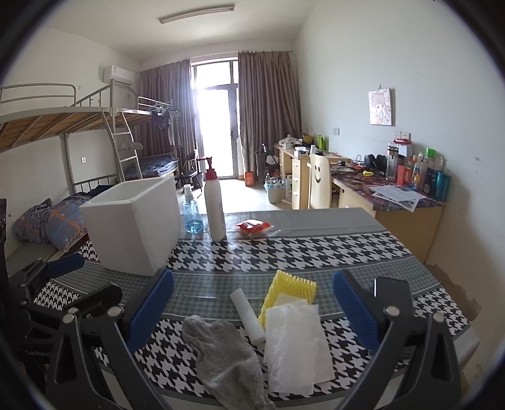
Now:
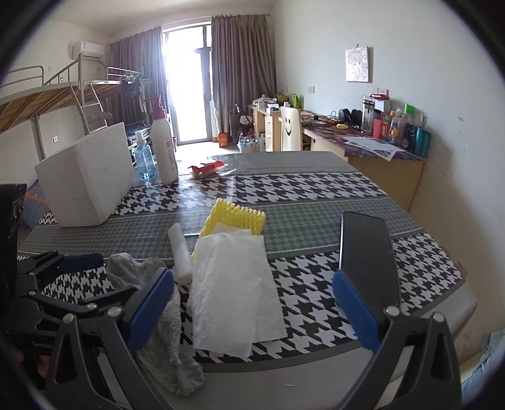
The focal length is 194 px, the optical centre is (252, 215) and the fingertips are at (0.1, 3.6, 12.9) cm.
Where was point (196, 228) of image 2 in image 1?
[255, 292]
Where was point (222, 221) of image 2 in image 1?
[283, 291]
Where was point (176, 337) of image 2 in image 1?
[261, 386]
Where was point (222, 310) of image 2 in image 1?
[293, 364]
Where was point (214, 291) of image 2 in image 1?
[288, 352]
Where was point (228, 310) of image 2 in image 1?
[297, 364]
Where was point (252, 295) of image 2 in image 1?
[312, 351]
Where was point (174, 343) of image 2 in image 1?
[260, 390]
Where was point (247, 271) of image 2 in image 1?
[308, 334]
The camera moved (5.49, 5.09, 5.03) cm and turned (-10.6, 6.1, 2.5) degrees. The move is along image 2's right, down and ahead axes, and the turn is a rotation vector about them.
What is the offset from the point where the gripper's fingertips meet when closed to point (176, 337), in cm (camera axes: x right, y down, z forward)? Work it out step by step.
Same point in image 1: (261, 386)
Lens distortion: too large to triangulate
Depth: about 12.7 cm
Right of the camera: about -6.3 cm
Down from the camera: about 10.1 cm
From the fingertips = (right, down, depth) - fingertips = (-6.3, 10.1, 12.7) - (0.1, 3.6, 12.9) = (-6.4, 6.5, -0.2) cm
Would closing now pinch that exact spot? no
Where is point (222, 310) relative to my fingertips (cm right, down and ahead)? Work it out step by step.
Same point in image 1: (293, 364)
Lens distortion: too large to triangulate
Depth: about 13.7 cm
Right of the camera: about -2.3 cm
Down from the camera: about 7.4 cm
From the fingertips = (right, down, depth) - fingertips = (-2.3, 7.4, 13.7) - (0.1, 3.6, 12.9) = (-2.4, 3.8, 0.8) cm
Would closing now pinch that exact spot? no
